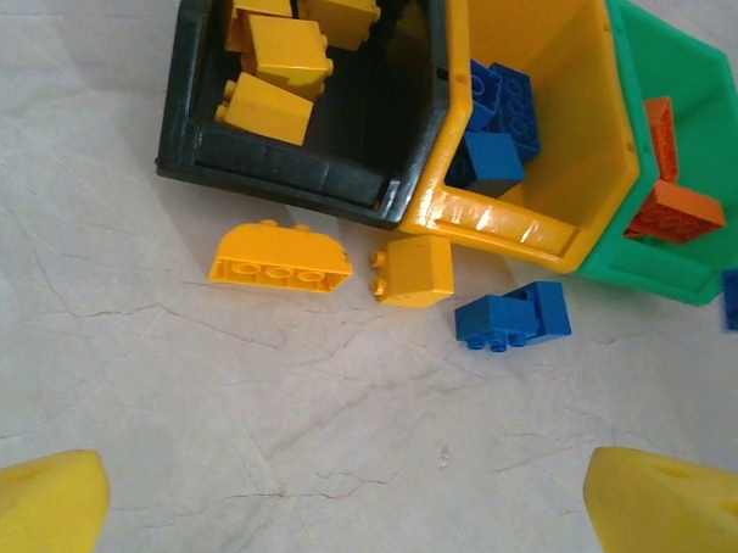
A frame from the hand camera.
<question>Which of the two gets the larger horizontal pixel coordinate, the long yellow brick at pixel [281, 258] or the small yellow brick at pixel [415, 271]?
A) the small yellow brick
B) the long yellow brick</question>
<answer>A)</answer>
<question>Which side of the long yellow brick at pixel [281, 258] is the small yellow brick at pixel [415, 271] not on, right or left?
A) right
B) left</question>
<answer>B)</answer>
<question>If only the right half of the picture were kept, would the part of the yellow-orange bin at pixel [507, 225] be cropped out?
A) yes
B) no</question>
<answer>B)</answer>
